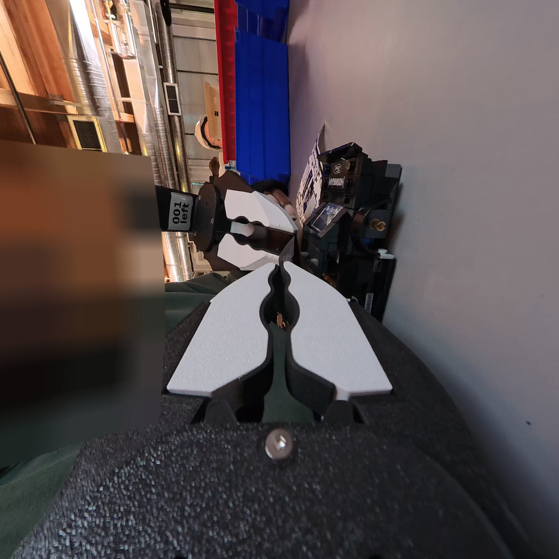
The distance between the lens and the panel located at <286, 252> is 18 cm.
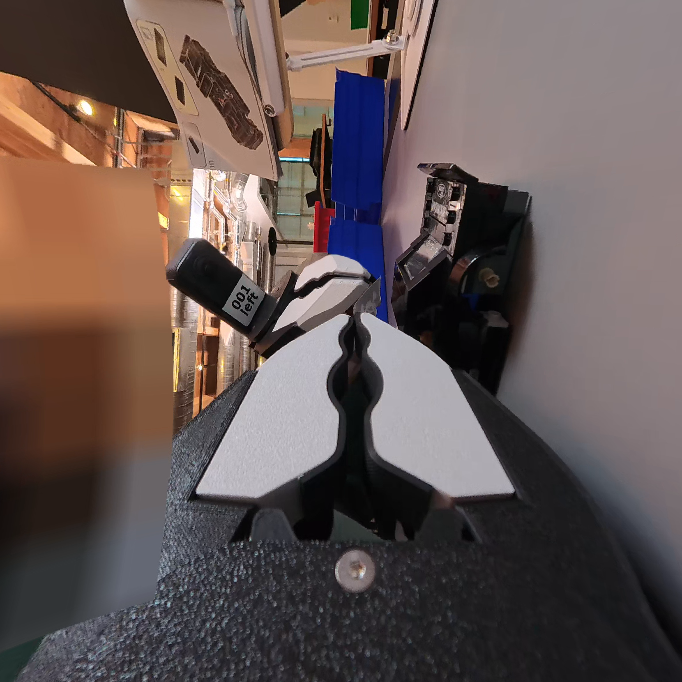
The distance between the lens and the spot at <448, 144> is 22 cm.
